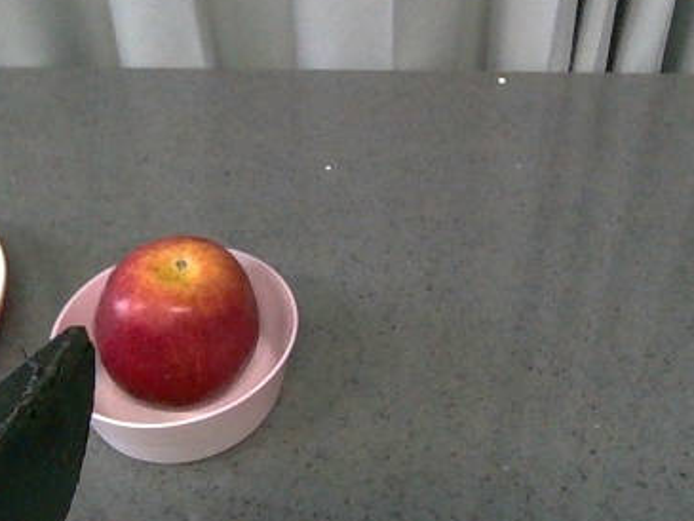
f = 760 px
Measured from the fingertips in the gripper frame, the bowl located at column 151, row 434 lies 9.6 cm left, 20.1 cm down and 16.1 cm forward.
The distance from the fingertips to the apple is 25.6 cm.
